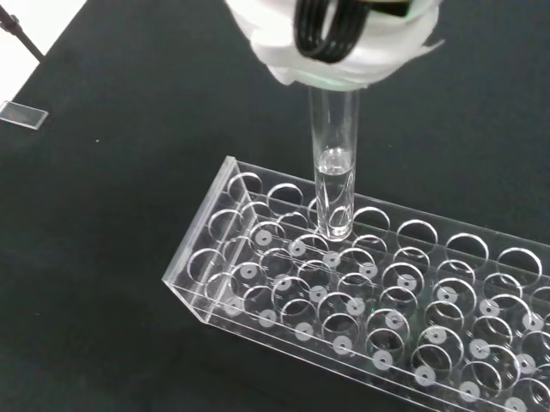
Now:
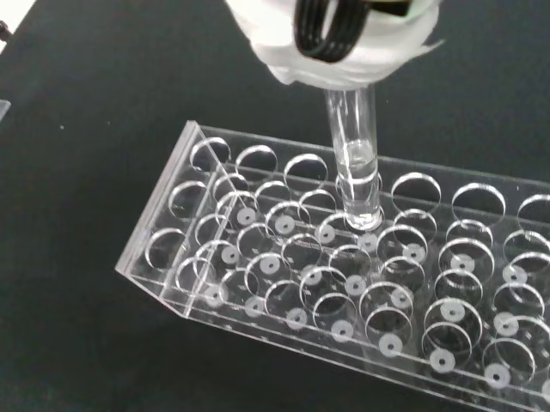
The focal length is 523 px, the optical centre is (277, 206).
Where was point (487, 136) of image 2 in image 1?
[476, 185]
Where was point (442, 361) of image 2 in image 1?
[425, 377]
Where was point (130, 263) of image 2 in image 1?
[174, 276]
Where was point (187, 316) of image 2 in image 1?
[207, 321]
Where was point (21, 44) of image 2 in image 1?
[59, 56]
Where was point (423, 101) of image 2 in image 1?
[423, 149]
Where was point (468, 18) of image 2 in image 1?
[467, 79]
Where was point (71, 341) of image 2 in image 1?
[102, 335]
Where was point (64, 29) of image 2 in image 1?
[102, 49]
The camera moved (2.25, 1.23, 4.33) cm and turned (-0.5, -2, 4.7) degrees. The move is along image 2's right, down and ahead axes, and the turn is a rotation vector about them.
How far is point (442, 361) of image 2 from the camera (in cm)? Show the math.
In image 1: (425, 377)
Lens distortion: small
With the camera's turn undone = (425, 377) rotated by (0.5, 2, -4.7) degrees = (458, 360)
Shift in x = 458 - 442 = 16 px
Pixels from centre = 458 - 277 = 181 px
Depth = (focal length · move right - pixels from centre · move ahead) / shift = (523 · 2.25 - 181 · 4.33) / 16 = (1176.75 - 783.73) / 16 = 393.02 / 16 = 24.6 cm
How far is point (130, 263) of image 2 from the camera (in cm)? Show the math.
In image 1: (174, 276)
Lens distortion: small
With the camera's turn undone = (174, 276) rotated by (0.5, 2, -4.7) degrees = (199, 278)
Shift in x = 199 - 130 = 69 px
Pixels from centre = 199 - 277 = -78 px
Depth = (focal length · move right - pixels from centre · move ahead) / shift = (523 · 2.25 - (-78) · 4.33) / 69 = (1176.75 - (-337.74)) / 69 = 1514.49 / 69 = 21.9 cm
